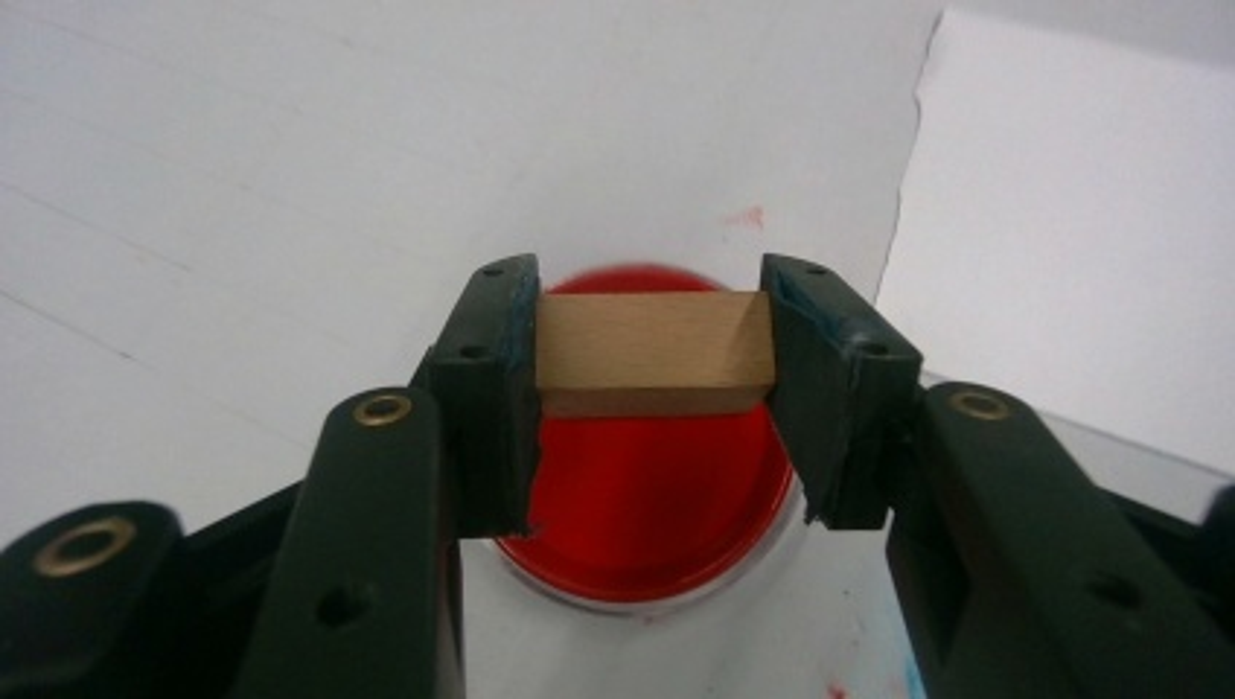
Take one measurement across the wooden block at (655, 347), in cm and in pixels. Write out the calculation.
Real size ≈ 1.8 cm
Edges: (655, 295), (655, 415)
Size in pixels = 415 - 295 = 120 px
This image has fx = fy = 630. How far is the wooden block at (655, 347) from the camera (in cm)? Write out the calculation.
Depth = focal length · real size / size in pixels = 630 · 1.8 / 120 = 9.4 cm
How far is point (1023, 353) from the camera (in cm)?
14.7
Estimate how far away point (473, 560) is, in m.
0.149
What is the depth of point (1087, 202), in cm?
15.7
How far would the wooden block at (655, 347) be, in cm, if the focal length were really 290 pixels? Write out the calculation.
Depth = focal length · real size / size in pixels = 290 · 1.8 / 120 = 4.3 cm
